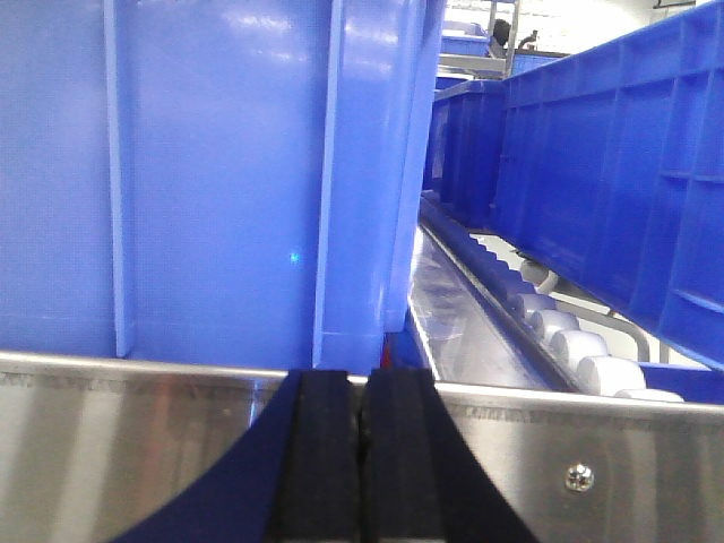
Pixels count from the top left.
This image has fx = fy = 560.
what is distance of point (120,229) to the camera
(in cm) The depth is 18.3 cm.
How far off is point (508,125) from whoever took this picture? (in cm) Roughly 53.4 cm from the viewpoint.
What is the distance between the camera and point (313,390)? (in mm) About 102 mm from the camera.
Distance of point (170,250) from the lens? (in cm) It's 19.1 cm away.
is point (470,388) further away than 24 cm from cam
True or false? False
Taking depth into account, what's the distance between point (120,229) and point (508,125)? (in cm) I get 43.2 cm.
